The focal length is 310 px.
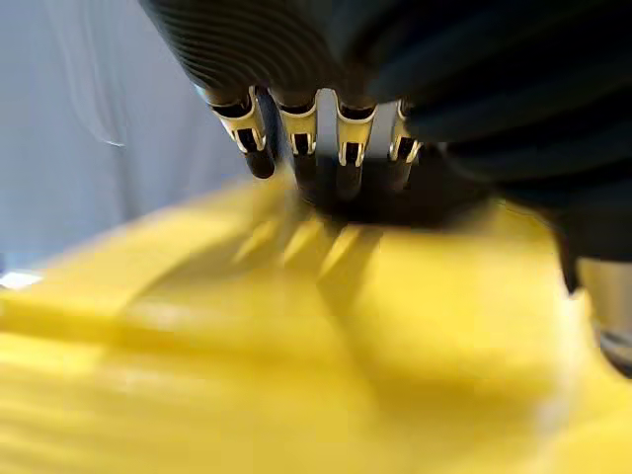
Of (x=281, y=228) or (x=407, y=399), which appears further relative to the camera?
(x=281, y=228)

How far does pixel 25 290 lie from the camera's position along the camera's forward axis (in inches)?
6.76

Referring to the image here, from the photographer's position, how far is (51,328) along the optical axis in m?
0.168

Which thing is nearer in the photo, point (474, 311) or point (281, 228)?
point (474, 311)

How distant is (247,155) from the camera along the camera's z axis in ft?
0.472

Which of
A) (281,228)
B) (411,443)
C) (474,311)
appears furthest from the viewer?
(281,228)

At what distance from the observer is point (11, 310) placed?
6.60 inches

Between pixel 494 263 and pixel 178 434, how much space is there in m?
0.180

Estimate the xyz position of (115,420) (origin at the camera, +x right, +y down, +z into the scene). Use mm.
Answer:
(-95, 76, 140)

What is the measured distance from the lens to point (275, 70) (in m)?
0.077

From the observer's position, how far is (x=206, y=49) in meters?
0.076

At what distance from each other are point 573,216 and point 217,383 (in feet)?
0.486

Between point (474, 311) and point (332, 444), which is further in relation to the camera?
point (474, 311)

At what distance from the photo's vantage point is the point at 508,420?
123 mm

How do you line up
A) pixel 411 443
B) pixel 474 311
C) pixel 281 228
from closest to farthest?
pixel 411 443 < pixel 474 311 < pixel 281 228

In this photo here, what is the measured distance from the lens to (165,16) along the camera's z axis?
0.068m

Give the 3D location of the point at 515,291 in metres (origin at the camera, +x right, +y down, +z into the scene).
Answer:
(0.099, 0.020, 0.159)

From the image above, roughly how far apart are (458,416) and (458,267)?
3.10 inches

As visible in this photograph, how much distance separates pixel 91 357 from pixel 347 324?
13.3cm

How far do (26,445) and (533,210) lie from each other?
0.710ft

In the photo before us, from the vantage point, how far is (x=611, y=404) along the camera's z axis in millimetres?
123

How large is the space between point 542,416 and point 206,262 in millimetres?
179

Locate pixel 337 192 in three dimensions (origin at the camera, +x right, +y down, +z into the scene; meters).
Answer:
(0.008, -0.039, 0.195)
